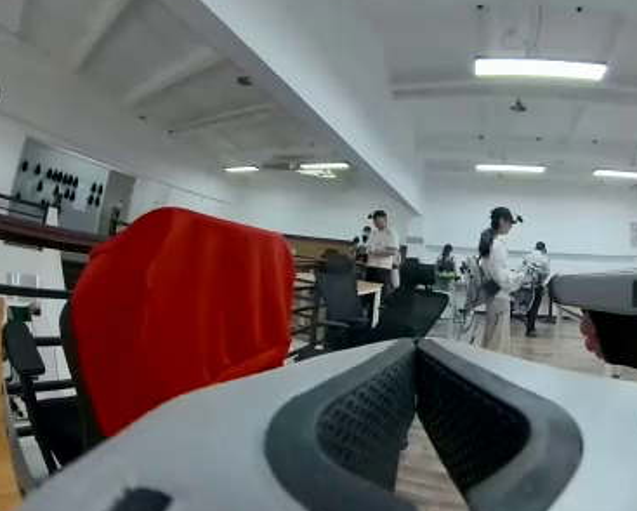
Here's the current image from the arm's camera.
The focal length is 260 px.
- pixel column 542, row 207 camera distance: 4.1 m
- the red garment at column 179, row 308 camera distance: 0.4 m
- pixel column 236, row 270 camera distance: 0.5 m
- pixel column 438, row 310 camera distance: 1.5 m
- pixel column 209, row 266 camera distance: 0.5 m
- pixel column 242, row 134 camera distance: 6.0 m
- viewer distance to pixel column 209, row 169: 7.1 m
